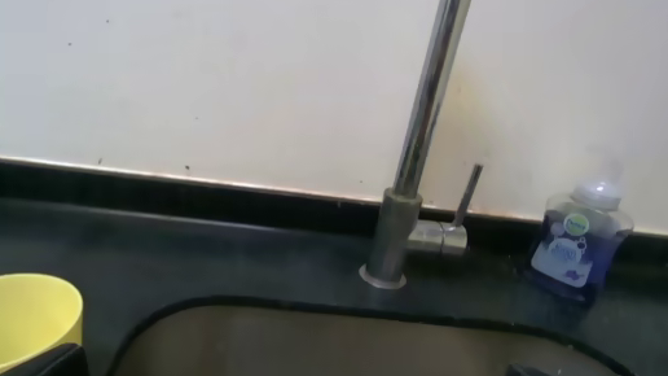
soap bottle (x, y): (580, 244)
